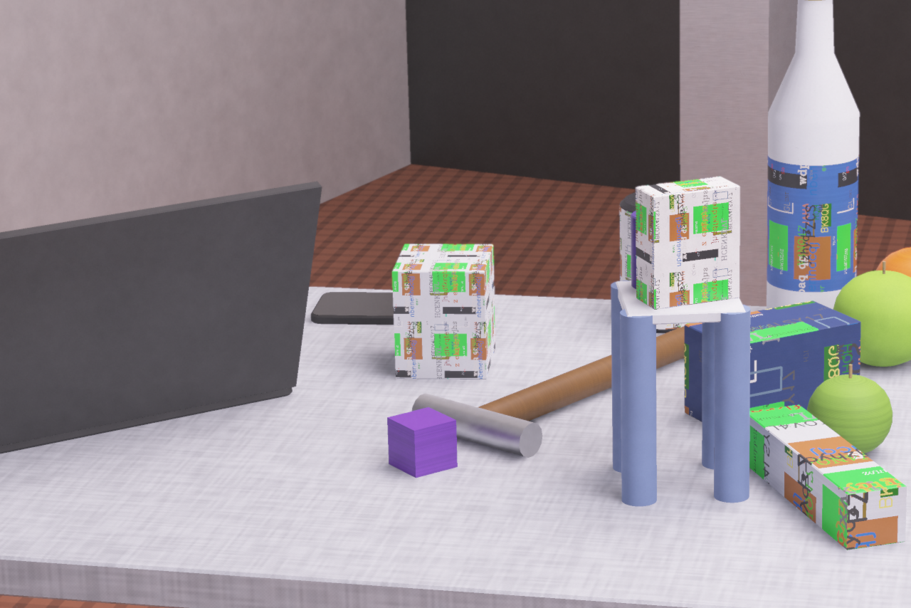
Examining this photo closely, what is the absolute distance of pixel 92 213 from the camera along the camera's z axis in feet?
17.064

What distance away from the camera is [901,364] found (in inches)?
85.58

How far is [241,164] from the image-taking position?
5635mm

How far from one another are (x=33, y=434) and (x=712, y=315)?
1.776ft

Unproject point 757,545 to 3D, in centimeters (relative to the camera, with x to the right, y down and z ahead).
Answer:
(20.6, 16.5, 181.2)

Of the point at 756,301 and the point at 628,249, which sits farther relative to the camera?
the point at 756,301

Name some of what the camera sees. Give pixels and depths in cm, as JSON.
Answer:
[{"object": "laptop", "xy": [153, 313], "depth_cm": 202.2}, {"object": "box", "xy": [687, 242], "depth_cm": 185.4}]

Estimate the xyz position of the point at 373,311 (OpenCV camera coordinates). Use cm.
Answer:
(-7.2, 0.7, 232.7)

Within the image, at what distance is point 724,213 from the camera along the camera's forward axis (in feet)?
6.096

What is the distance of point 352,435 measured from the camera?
204.6cm

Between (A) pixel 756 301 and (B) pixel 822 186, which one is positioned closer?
(B) pixel 822 186

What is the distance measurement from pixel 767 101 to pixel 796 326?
1.432 m

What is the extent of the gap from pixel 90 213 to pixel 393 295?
3.117m

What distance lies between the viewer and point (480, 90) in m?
6.106

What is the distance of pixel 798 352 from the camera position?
2.028 metres

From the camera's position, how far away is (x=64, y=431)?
204.5 centimetres

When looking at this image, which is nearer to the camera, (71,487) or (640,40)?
(71,487)

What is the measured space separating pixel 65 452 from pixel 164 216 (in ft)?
0.667
